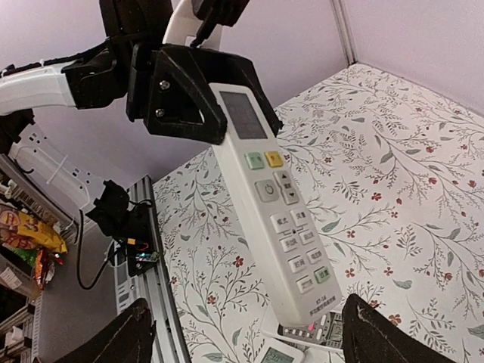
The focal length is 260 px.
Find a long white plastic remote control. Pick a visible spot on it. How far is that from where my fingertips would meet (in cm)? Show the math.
Where the fingertips would meet: at (246, 312), depth: about 9.3 cm
Long white plastic remote control: at (286, 247), depth: about 12.0 cm
Ahead = object depth - fingertip depth = 12.0 - 9.3 = 2.7 cm
Right of the fingertips: about 1.9 cm
Down from the fingertips: about -2.0 cm
Distance = sqrt(ahead^2 + right^2 + down^2) = sqrt(2.7^2 + 1.9^2 + (-2.0)^2) = 3.9 cm
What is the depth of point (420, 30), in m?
0.42
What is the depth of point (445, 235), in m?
0.28
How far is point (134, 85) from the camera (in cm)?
17.6
